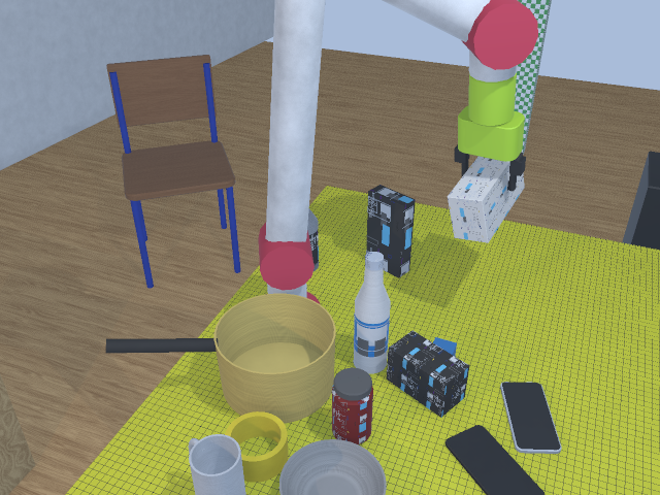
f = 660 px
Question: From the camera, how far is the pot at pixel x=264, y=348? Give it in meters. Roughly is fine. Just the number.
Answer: 1.22

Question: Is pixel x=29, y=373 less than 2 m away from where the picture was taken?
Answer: No

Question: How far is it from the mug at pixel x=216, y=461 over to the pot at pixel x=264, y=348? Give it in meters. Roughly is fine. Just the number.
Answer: 0.31

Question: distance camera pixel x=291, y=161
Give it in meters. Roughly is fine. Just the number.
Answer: 1.06

